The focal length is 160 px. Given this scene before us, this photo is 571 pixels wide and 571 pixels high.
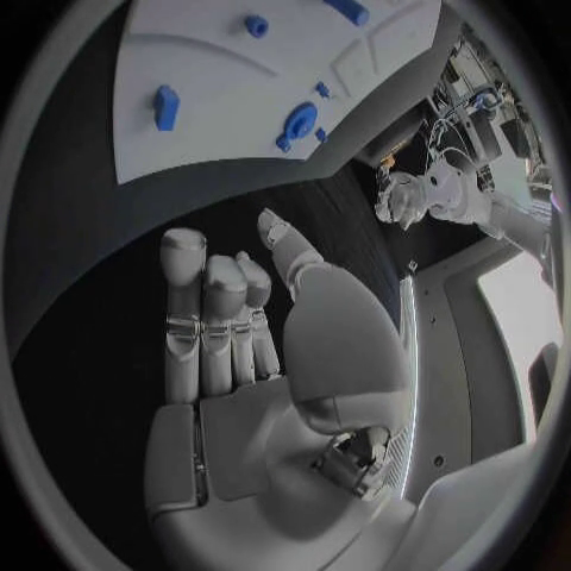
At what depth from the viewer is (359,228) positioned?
1.536m

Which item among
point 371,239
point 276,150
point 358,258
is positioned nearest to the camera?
point 276,150

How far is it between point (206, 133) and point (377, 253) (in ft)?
6.597

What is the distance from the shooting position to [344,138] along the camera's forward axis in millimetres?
374

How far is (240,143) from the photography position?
7.18 inches

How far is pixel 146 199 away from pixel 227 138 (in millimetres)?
117

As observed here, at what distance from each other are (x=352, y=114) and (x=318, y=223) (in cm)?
76.8

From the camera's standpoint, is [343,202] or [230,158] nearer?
[230,158]

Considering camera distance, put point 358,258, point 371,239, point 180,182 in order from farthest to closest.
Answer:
point 371,239 > point 358,258 > point 180,182

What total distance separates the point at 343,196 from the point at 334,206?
335 millimetres

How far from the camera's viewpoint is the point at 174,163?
0.135 metres

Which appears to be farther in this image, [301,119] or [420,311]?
[420,311]

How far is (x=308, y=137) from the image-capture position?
0.884ft

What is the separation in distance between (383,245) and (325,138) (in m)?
2.263

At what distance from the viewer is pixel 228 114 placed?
129mm

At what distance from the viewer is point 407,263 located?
2.231m

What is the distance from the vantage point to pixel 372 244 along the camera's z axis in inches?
66.28

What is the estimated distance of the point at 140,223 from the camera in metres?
0.167

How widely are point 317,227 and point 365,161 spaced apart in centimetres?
72.2

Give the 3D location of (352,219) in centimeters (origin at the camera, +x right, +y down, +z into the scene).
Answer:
(71.9, -53.3, 147.8)

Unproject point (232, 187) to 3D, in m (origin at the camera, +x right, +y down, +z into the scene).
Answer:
(-0.092, -0.148, 0.274)

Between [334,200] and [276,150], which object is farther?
[334,200]

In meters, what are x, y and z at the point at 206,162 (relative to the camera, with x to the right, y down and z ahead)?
(-0.100, -0.131, 0.177)
